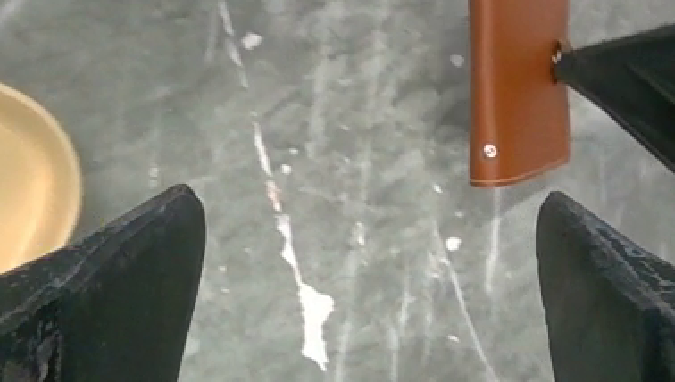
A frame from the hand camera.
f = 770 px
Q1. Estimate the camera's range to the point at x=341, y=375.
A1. 0.365 m

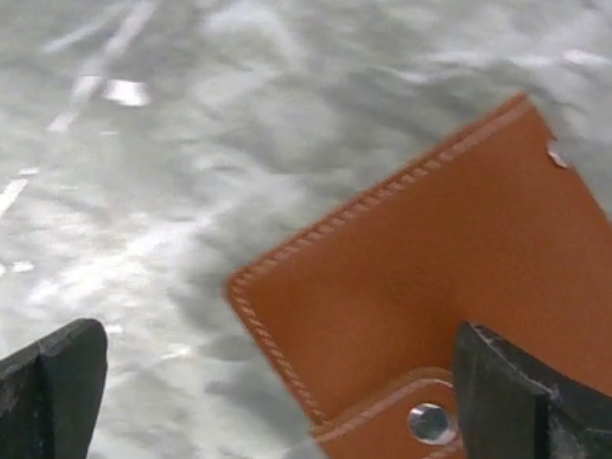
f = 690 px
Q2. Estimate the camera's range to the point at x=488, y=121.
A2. 0.156 m

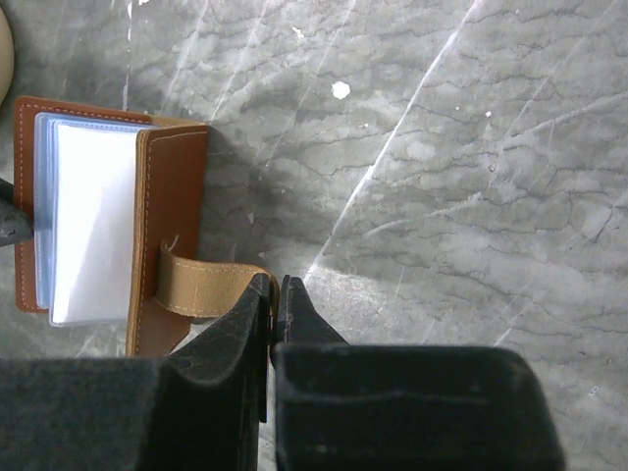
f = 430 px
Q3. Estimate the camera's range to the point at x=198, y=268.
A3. 0.161 m

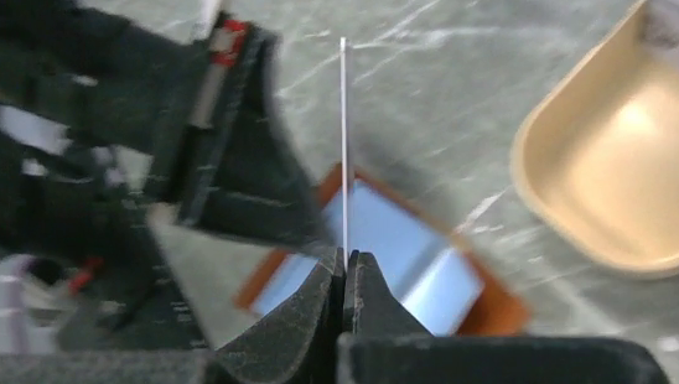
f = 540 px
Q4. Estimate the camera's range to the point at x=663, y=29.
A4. 0.259 m

